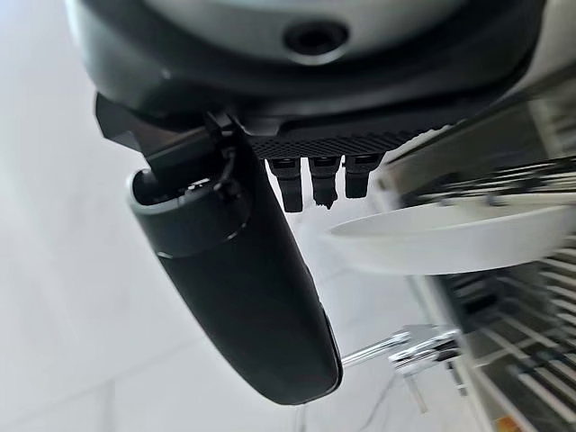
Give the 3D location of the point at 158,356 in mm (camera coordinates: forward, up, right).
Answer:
(618, -297, -291)

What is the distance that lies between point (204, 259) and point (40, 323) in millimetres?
849

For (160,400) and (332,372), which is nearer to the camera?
(332,372)

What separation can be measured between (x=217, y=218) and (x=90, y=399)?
2.819 feet

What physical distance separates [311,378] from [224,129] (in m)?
0.081

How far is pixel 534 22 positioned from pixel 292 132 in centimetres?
4.8

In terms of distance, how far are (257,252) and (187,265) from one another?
0.055 ft

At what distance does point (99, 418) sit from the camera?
2.147 feet

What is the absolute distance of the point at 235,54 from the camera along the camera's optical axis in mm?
44

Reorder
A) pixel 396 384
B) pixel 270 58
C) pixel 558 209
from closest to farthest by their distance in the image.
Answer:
pixel 270 58 → pixel 558 209 → pixel 396 384

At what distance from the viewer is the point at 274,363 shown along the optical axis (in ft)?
0.276

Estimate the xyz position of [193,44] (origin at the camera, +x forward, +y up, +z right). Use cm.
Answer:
(4.3, 2.9, -1.5)

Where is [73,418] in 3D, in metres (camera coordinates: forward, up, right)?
(0.665, -0.476, -0.530)

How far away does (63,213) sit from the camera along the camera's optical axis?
612 mm

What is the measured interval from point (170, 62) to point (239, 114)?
15 millimetres

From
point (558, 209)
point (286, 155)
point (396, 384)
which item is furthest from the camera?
point (396, 384)

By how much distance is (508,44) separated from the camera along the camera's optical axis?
4.7 cm

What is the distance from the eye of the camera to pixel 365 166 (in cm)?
13.9

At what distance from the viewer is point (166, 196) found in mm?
62

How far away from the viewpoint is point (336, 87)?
4.8 cm

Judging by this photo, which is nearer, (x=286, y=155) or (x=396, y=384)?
(x=286, y=155)

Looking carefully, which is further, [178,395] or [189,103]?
[178,395]

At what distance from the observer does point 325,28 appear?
1.62 inches
